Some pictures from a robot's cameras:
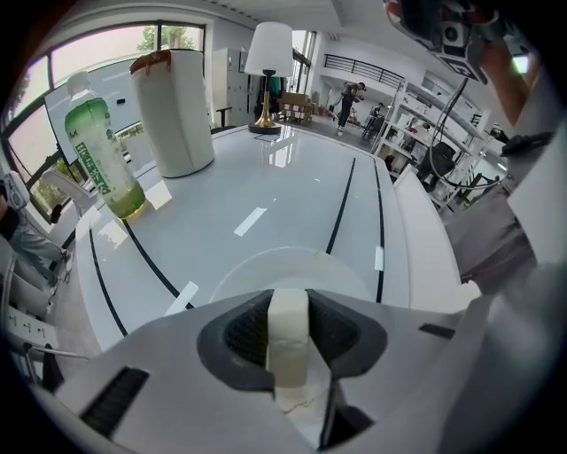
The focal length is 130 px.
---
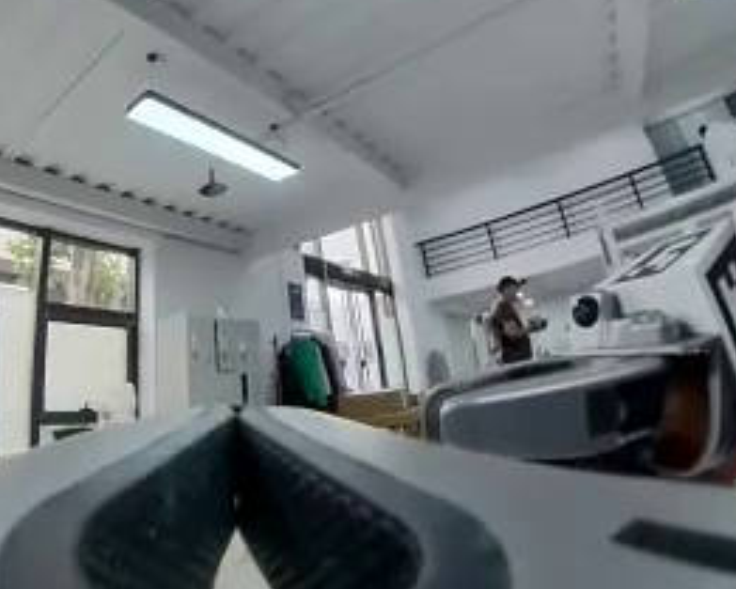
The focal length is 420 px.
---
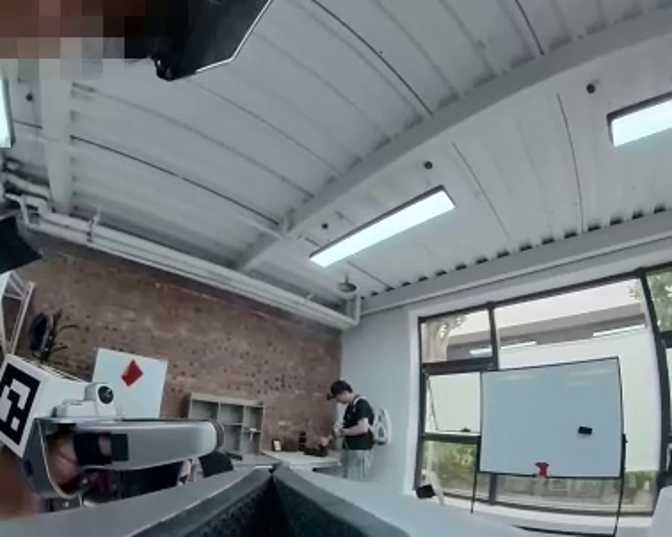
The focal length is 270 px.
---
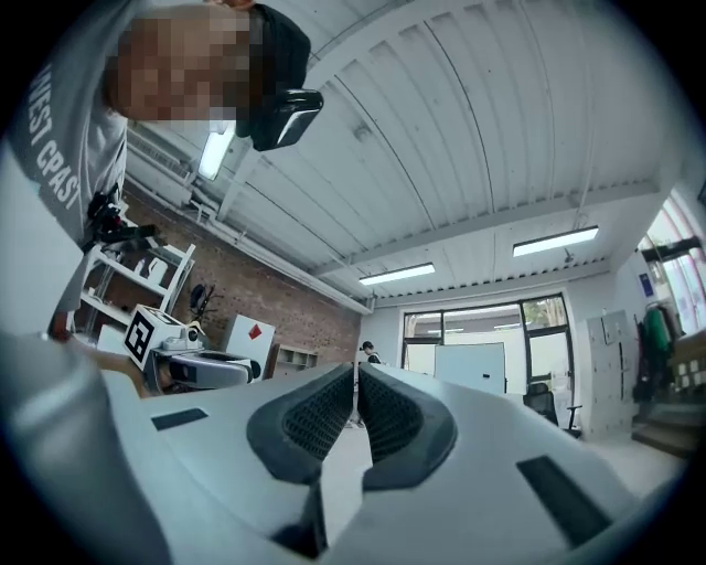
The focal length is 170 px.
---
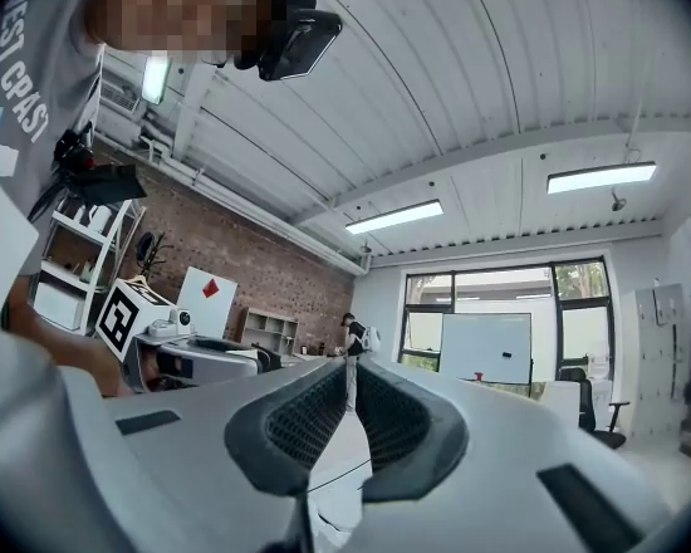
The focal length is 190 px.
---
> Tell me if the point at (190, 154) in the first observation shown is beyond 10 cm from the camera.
yep
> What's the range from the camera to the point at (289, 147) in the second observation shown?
approx. 294.5 cm
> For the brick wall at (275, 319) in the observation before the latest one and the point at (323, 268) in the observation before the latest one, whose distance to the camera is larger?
the point at (323, 268) in the observation before the latest one
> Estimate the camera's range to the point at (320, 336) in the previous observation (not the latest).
approx. 338.5 cm
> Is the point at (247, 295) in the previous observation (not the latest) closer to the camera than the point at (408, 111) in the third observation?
nope
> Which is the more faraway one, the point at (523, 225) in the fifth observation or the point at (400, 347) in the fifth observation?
the point at (400, 347) in the fifth observation
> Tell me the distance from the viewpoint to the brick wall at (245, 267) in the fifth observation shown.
approx. 253.8 cm
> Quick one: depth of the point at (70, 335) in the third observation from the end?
approx. 157.7 cm
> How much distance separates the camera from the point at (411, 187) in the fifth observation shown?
approx. 196.7 cm
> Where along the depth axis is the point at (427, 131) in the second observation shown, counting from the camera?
approx. 316.5 cm
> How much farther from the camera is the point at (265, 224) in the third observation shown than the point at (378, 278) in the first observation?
233.8 cm
